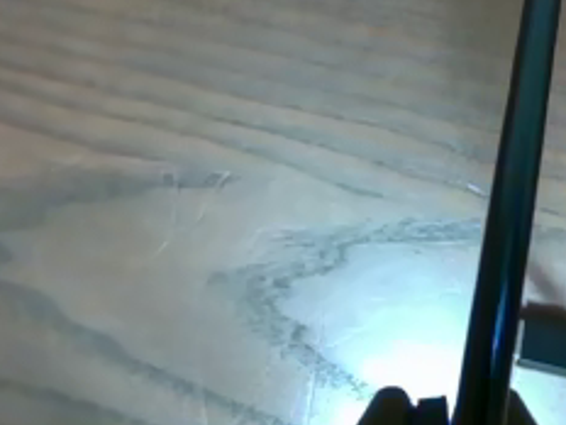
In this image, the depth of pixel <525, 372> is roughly 23.6 cm.
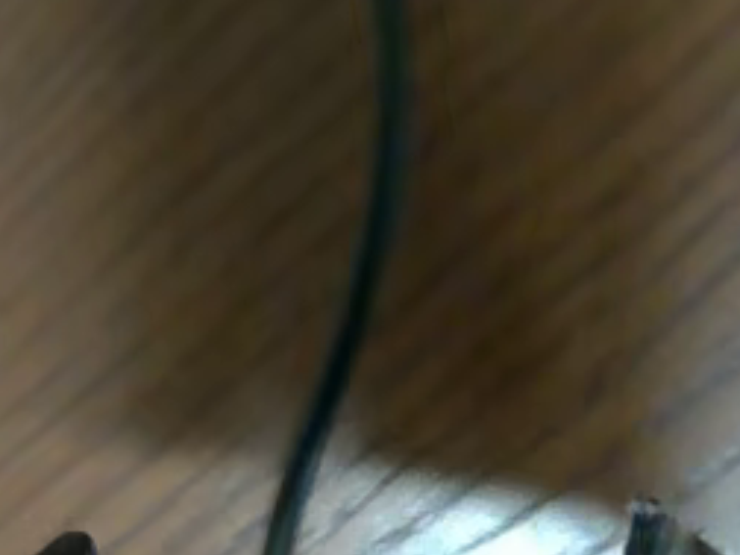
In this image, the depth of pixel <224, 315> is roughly 11.5 cm.
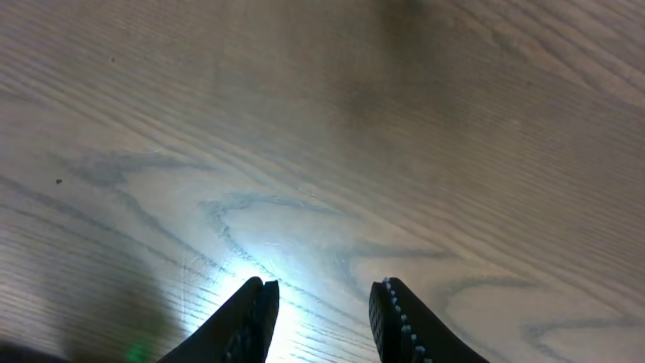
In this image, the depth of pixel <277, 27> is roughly 26.2 cm.
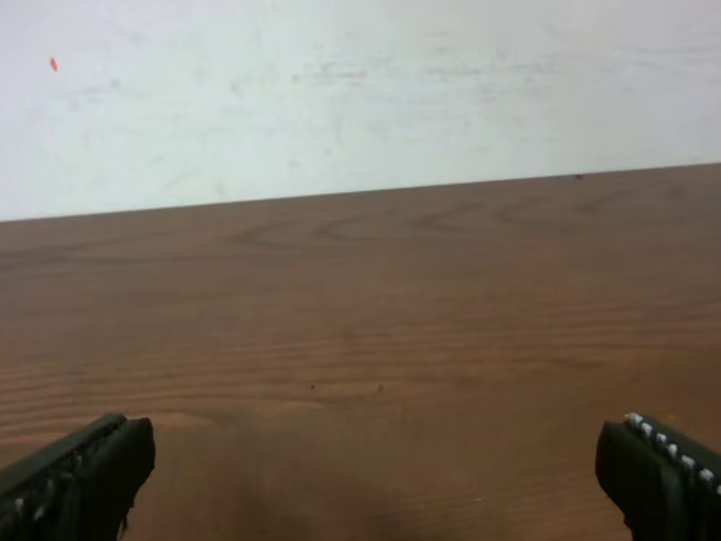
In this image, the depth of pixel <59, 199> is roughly 56.5 cm.
